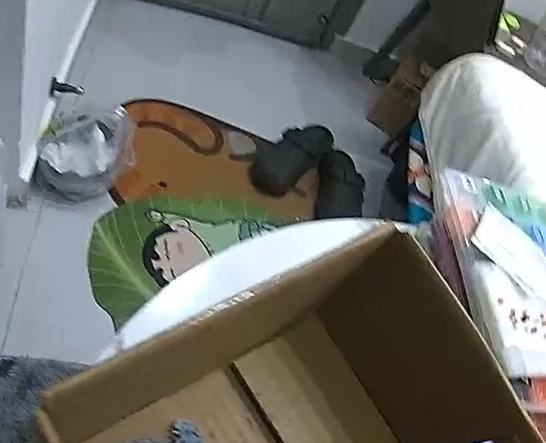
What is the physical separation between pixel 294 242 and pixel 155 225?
867mm

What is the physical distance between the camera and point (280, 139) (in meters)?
1.55

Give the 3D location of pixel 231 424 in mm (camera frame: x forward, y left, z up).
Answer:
(295, 21, -108)

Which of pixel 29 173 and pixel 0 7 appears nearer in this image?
pixel 0 7

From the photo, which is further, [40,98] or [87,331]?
[40,98]

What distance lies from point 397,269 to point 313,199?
3.778ft

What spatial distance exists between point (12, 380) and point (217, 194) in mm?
638

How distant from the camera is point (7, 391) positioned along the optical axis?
0.89 metres

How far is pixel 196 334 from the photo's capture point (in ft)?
0.74

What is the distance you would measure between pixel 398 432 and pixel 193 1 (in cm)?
170.4

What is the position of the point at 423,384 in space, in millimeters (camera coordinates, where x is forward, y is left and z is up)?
(307, -86, -87)

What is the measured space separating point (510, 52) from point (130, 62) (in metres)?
1.04

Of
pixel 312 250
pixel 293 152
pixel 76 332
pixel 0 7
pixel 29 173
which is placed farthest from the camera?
pixel 293 152

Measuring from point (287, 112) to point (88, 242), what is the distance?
737 millimetres

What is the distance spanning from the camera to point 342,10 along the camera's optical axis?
179.2cm

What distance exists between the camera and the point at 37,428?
0.575 ft

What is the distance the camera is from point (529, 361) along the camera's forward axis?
0.33m

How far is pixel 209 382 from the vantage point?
0.30m

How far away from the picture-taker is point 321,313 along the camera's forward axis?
0.35m

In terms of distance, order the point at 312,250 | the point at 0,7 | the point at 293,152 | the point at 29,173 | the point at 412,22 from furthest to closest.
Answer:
1. the point at 412,22
2. the point at 293,152
3. the point at 29,173
4. the point at 0,7
5. the point at 312,250

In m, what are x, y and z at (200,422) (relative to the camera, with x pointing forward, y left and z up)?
(0.289, 0.037, -0.105)

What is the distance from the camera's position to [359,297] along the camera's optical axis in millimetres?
326
